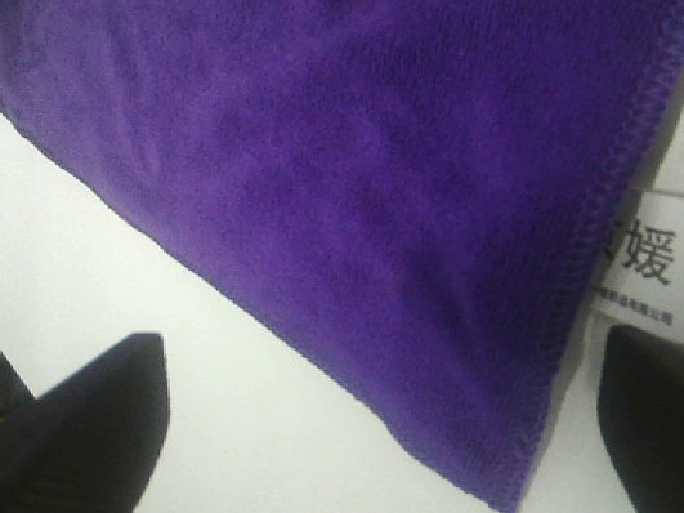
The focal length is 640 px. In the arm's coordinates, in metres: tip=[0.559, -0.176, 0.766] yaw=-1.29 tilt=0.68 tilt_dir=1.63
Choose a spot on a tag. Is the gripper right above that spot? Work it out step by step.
Tag: at (657, 250)
Spot straight below the gripper: (459, 329)
Gap right in the picture ≈ 0.039 m
Gap up in the picture ≈ 0.025 m
Picture right, in the arm's axes = (cos(yaw), sin(yaw)) = (cos(-1.29), sin(-1.29)) = (0.277, -0.961)
Picture up, in the arm's axes = (-sin(yaw), cos(yaw)) = (0.961, 0.277)
Move = gap right × picture right + gap up × picture up = 0.039 × (0.277, -0.961) + 0.025 × (0.961, 0.277) = (0.035, -0.031) m
New position = tip + move = (0.559, -0.176) + (0.035, -0.031) = (0.594, -0.207) m
Distance to move = √(0.035² + (-0.031)²) = 0.047 m
Lined up (within 0.02 m)? 0.047 ≥ 0.02, so no
